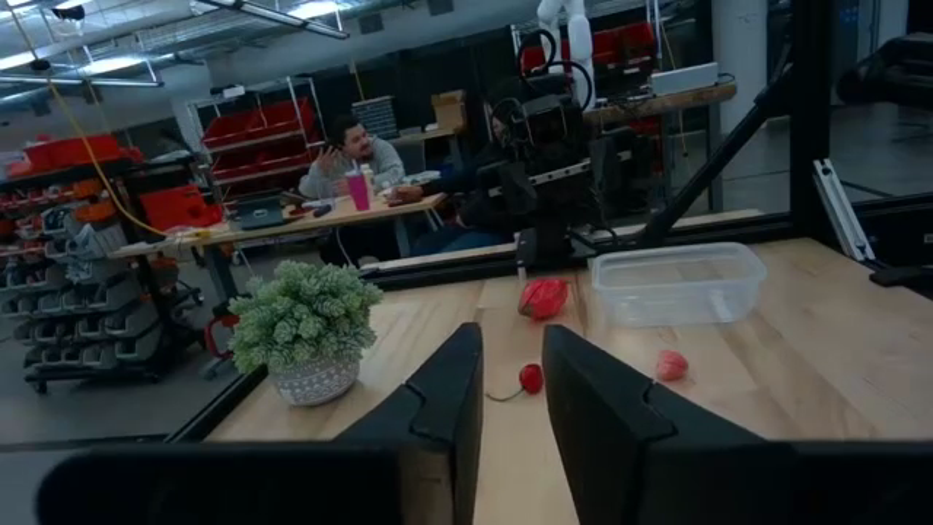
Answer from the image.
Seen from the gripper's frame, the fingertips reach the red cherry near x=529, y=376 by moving 1.7 in to the right, 7.5 in down and 11.1 in forward.
